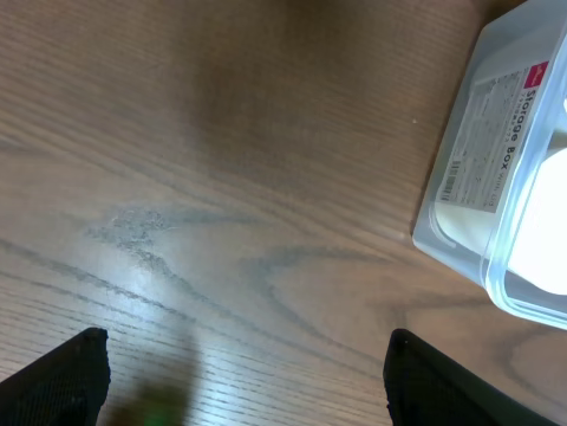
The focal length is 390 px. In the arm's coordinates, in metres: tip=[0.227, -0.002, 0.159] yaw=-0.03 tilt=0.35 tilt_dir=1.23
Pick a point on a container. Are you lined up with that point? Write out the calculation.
Container: at (513, 238)
Spot straight below the gripper: (216, 233)
Gap right in the image: about 0.134 m
Gap up in the image: about 0.013 m
Image right, in the arm's axes = (cos(yaw), sin(yaw)) = (cos(-0.03), sin(-0.03)) = (1.000, -0.030)
Image up, in the arm's axes = (-sin(yaw), cos(yaw)) = (0.030, 1.000)
Move = gap right * image right + gap up * image up = 0.134 * (1.000, -0.030) + 0.013 * (0.030, 1.000) = (0.134, 0.009) m
Goal = tip + move = (0.227, -0.002) + (0.134, 0.009) = (0.361, 0.007) m
Length of the move = sqrt(0.134^2 + 0.009^2) = 0.134 m
Lined up (within 0.02 m)? 0.134 >= 0.02, so no
